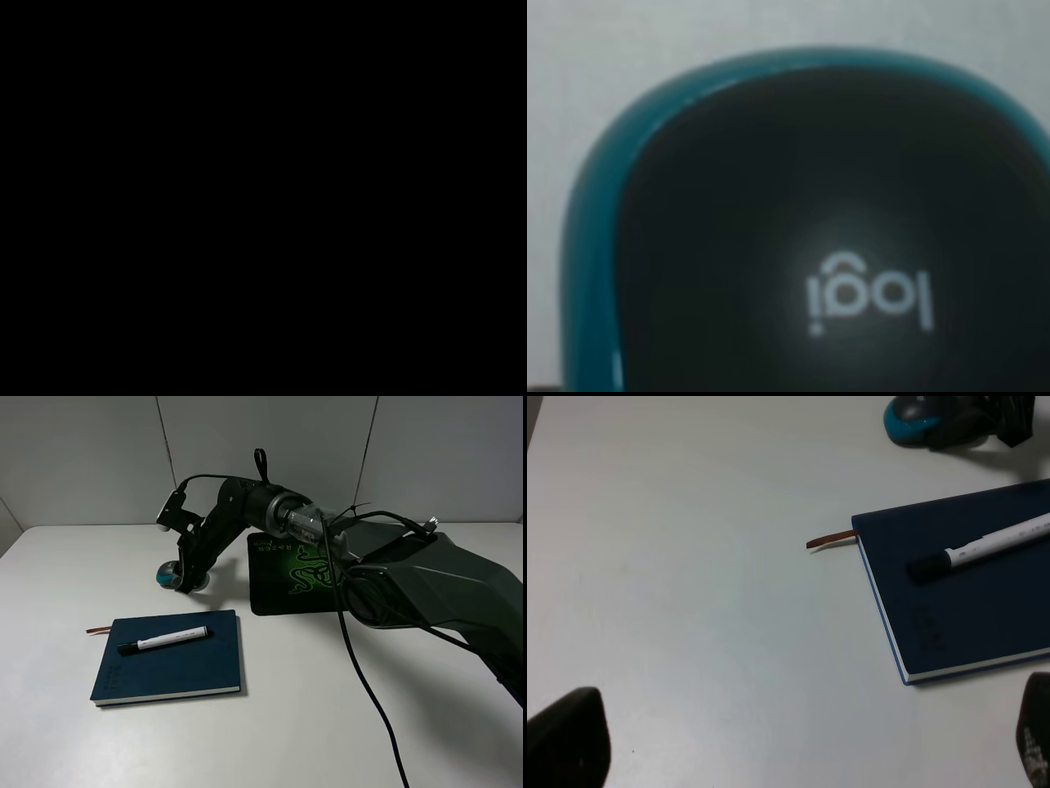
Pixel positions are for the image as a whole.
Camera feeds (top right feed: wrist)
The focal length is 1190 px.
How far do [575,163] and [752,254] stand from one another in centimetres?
4.4

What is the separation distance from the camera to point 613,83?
0.484ft

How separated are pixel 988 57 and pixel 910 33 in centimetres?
1.1

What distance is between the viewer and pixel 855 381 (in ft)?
0.34

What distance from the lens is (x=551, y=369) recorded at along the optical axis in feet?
0.46

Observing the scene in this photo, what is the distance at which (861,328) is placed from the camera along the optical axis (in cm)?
10.4

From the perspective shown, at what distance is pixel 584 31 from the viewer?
0.15m

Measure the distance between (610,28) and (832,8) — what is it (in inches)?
1.11

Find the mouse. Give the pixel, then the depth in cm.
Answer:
(838, 278), 10.6 cm

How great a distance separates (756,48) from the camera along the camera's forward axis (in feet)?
0.49

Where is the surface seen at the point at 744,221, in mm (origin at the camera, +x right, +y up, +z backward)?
(-4, -2, -109)

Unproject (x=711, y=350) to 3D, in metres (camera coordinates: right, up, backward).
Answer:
(-0.007, -0.013, -0.104)

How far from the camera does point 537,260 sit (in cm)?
14.2

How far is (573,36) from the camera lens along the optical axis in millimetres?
148

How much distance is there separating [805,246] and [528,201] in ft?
0.16
